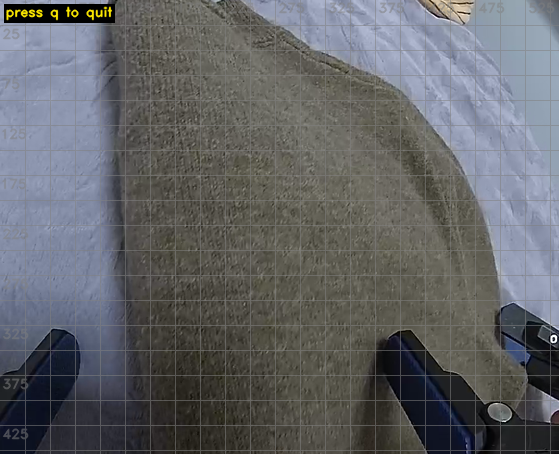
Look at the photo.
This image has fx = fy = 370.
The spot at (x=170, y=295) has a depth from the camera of 81 mm.
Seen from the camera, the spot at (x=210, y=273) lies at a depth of 84 mm.
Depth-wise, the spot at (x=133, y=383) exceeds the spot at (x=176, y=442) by 26 mm.
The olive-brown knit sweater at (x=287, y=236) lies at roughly 99 mm from the camera.
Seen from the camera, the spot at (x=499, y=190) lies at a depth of 330 mm.
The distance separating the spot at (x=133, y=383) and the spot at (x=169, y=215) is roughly 59 mm.
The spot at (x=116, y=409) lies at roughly 97 mm from the camera.
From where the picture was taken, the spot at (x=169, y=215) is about 86 mm away.
